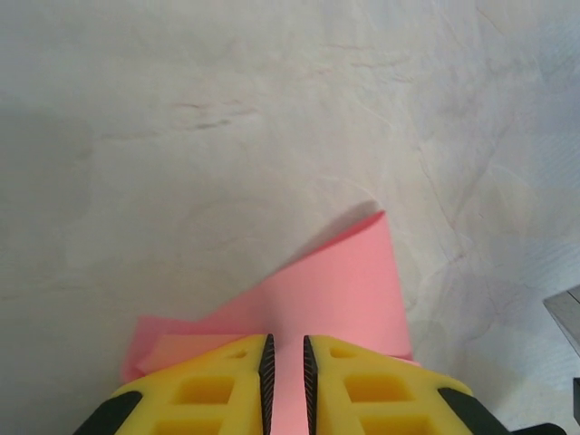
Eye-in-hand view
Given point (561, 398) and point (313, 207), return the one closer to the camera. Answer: point (313, 207)
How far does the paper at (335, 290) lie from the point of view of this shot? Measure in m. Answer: 0.110
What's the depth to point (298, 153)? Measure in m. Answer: 0.095
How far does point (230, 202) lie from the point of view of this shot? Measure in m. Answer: 0.085
